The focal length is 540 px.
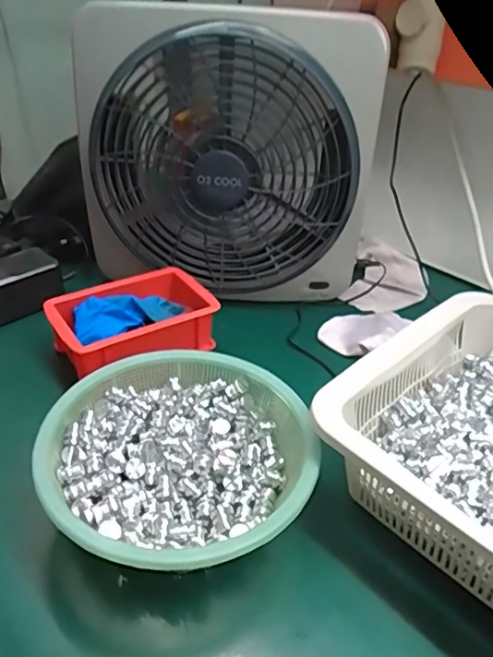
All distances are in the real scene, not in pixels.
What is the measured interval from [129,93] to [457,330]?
0.382 m

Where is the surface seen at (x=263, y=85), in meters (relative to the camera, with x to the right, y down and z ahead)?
(0.016, -0.233, 0.515)

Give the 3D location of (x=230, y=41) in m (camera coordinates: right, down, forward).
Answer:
(-0.015, -0.275, 0.511)

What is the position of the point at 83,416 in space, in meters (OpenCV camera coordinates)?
(-0.121, 0.066, 0.401)

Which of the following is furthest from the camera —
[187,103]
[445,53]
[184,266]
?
[445,53]

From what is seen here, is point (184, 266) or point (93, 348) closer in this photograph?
point (93, 348)

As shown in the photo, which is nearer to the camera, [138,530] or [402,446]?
[138,530]

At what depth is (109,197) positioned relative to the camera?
22.71 inches

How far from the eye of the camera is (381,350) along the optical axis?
1.378ft

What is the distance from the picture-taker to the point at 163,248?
609mm

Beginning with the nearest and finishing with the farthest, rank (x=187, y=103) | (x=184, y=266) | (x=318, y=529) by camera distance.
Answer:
(x=318, y=529), (x=187, y=103), (x=184, y=266)

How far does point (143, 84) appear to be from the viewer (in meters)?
0.522

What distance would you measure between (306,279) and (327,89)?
19.8 centimetres

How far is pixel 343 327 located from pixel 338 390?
220 mm

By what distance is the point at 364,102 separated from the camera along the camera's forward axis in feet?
1.683

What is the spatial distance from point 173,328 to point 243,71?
264 millimetres

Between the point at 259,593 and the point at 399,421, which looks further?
the point at 399,421

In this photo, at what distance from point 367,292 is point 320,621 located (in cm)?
38.2

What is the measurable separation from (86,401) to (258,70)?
1.098 feet

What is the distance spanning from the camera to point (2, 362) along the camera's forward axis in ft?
1.787

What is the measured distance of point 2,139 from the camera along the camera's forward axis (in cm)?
148.0

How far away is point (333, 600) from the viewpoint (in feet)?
1.154

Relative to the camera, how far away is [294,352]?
22.21 inches
